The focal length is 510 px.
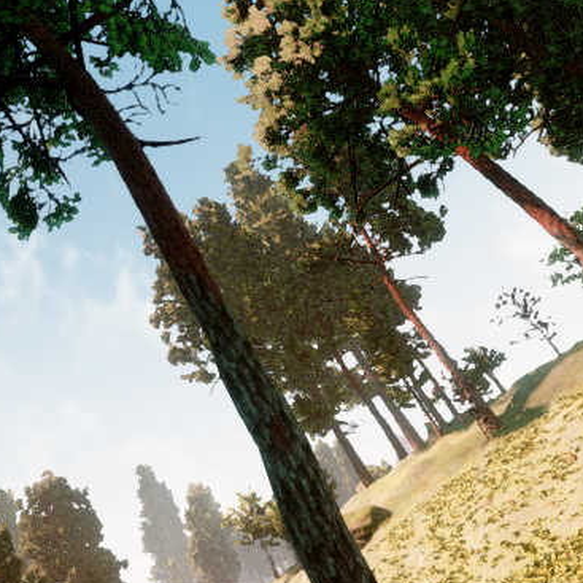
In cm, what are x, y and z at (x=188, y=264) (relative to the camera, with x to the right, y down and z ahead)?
(-137, -32, 645)

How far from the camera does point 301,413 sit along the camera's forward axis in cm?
5883

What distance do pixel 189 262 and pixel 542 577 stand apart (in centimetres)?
1470

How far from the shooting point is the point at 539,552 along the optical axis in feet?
72.1

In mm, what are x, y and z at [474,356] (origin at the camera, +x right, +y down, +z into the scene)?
(17586, 6867, 54080)

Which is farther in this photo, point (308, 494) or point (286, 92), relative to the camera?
point (286, 92)

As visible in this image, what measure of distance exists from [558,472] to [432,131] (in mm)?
16917

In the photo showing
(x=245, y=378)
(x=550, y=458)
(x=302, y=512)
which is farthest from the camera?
(x=550, y=458)

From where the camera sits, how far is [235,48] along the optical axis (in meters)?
25.3

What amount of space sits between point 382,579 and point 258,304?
37.5 m

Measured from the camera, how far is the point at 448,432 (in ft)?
171

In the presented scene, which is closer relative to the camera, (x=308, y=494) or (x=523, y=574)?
(x=308, y=494)

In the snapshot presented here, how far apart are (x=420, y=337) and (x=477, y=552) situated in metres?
41.1

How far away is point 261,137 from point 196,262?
14619mm

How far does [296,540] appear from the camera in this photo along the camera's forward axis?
5.07 m

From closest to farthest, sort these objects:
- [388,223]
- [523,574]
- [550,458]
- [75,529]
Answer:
[523,574] < [550,458] < [388,223] < [75,529]

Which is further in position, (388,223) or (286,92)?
(388,223)

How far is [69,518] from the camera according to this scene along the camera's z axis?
197ft

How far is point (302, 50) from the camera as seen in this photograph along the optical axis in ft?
65.1

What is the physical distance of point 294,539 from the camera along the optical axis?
200 inches

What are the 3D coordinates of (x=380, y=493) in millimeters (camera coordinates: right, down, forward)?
(7506, 18031, 45365)

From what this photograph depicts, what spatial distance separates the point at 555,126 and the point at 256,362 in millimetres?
31156

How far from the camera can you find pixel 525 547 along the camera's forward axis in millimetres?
22938
